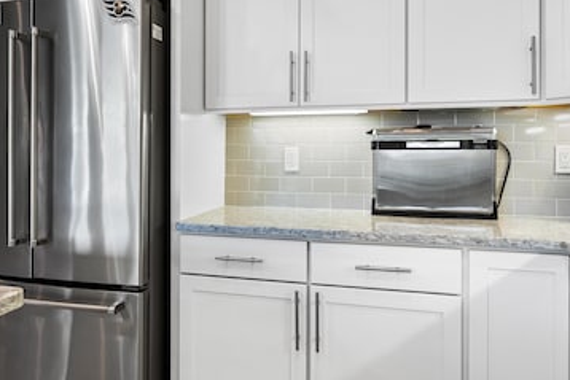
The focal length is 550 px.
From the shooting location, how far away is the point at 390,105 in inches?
86.2

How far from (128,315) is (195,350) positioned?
0.30 meters

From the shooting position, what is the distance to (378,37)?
2.17m

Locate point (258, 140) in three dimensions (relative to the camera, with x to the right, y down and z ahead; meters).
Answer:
(-0.13, -0.23, 2.58)

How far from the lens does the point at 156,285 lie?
2041 mm

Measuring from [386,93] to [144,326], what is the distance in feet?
4.18

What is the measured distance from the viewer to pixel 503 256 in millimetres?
1805

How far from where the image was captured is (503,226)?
6.83 ft

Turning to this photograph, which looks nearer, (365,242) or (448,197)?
(365,242)

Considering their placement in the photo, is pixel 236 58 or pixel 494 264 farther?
pixel 236 58

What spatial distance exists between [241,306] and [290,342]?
0.22 m

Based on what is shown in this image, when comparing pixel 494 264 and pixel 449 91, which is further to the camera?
pixel 449 91

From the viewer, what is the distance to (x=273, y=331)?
1994 millimetres

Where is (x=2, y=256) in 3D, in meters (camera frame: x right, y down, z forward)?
(-1.08, 0.26, 2.02)

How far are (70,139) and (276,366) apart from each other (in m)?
1.11

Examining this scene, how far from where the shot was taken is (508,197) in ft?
7.86

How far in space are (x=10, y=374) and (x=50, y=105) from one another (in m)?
1.05

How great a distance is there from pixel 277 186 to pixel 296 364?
2.85ft

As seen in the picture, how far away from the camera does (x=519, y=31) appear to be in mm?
2064

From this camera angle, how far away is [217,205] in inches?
98.6

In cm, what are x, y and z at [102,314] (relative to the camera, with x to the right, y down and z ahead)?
(-66, 45, 194)
